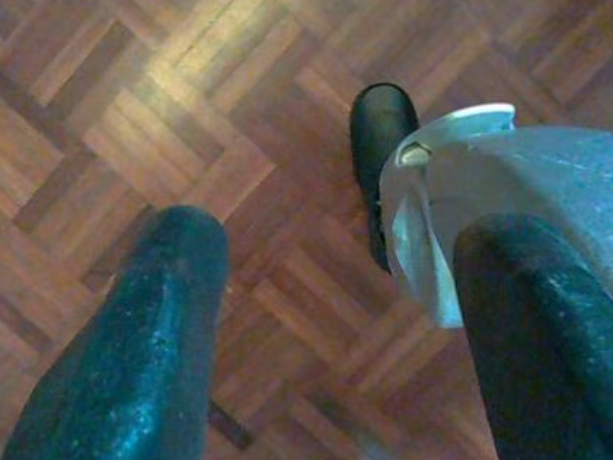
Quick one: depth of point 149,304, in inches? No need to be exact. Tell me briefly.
Looking through the camera, point 149,304 is about 3 in away.
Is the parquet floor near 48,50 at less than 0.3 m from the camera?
nope
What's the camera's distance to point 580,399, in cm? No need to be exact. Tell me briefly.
Point 580,399 sits 6 cm from the camera.
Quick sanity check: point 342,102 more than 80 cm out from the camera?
nope
